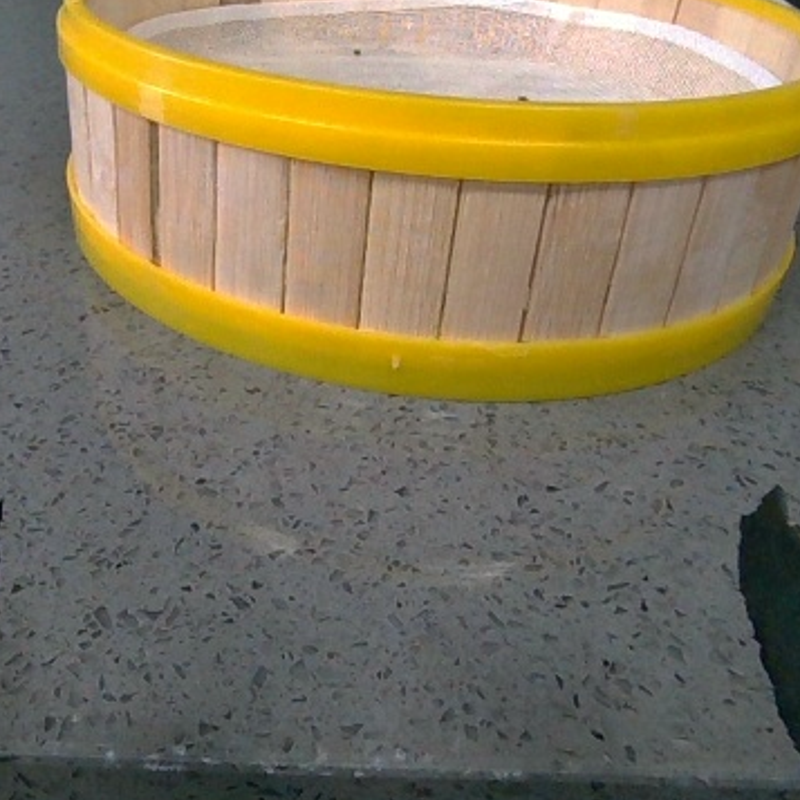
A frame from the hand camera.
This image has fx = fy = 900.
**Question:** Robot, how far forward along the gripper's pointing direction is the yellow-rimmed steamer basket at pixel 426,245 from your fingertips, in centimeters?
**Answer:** Approximately 9.2 cm.

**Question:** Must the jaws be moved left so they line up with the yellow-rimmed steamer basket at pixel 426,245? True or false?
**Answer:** False.

